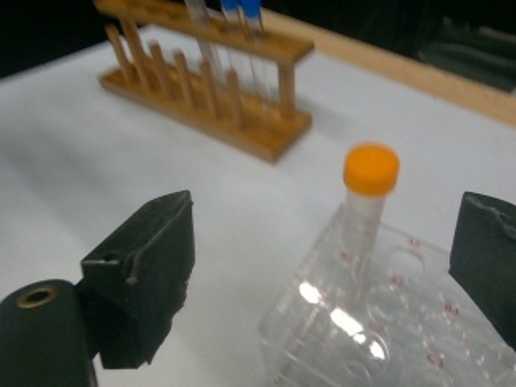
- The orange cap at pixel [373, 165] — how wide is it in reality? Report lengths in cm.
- Something like 2.0 cm.
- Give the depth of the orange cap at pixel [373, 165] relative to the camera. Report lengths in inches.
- I'd say 5.2 in.
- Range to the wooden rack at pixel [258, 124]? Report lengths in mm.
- Around 325 mm.
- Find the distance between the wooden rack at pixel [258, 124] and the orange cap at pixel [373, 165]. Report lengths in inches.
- That's roughly 8.2 in.
